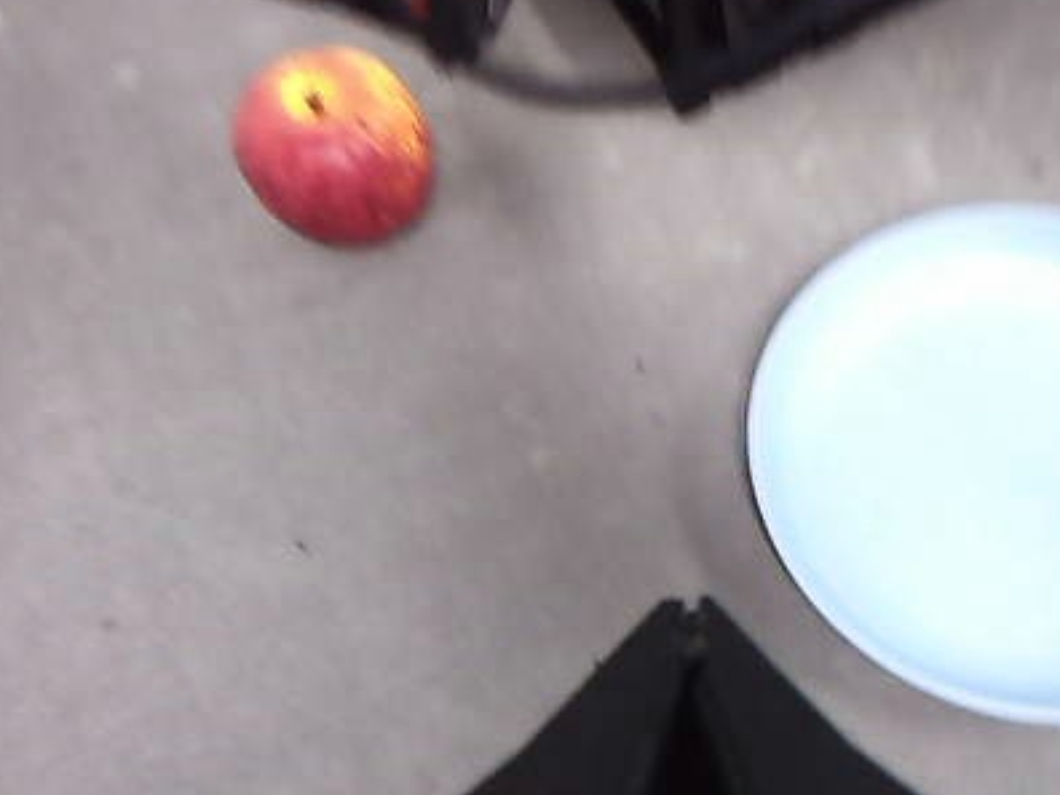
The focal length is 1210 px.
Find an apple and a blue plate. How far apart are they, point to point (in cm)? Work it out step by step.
Apple: pixel (330, 129), depth ≈ 47.0 cm
Blue plate: pixel (1037, 459), depth ≈ 44.8 cm
Gap across the image ≈ 29.5 cm
Depth gap = 47.0 − 44.8 = 2.2 cm
Distance = √(gap across the image² + depth gap²) = √(29.5² + 2.2²) = 29.6 cm
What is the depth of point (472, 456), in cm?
46.8
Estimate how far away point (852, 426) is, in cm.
45.8
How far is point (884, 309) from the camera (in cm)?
48.0
